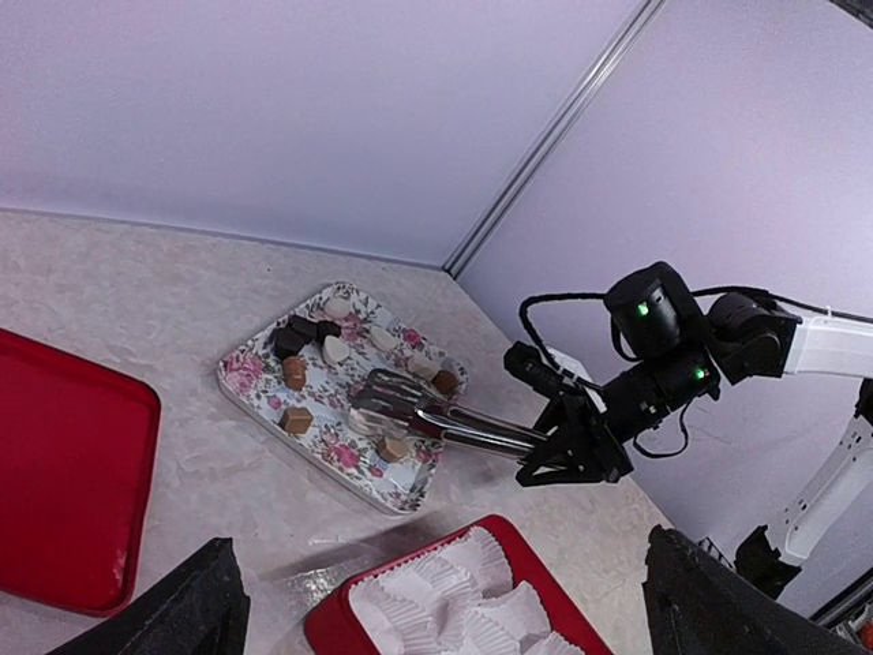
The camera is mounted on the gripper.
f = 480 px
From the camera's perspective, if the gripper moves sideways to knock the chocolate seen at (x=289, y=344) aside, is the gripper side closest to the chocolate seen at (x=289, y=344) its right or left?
left
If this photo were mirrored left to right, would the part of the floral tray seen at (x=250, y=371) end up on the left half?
no
